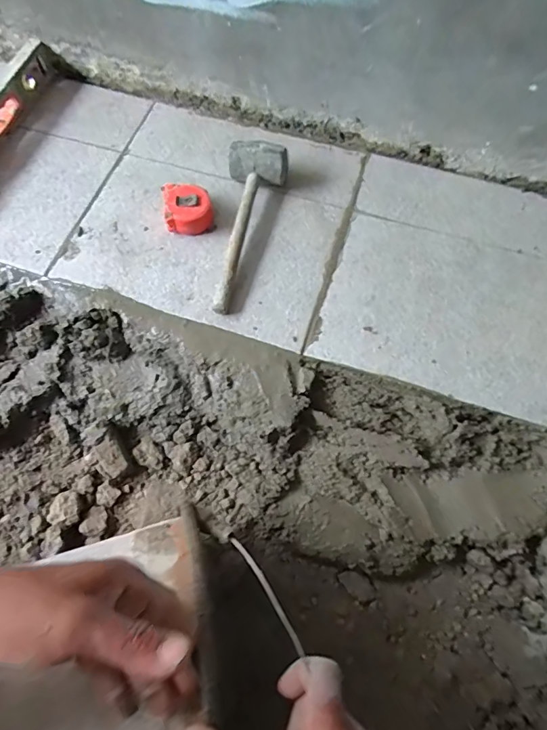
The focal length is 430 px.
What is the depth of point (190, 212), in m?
0.650
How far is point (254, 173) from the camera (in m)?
0.611
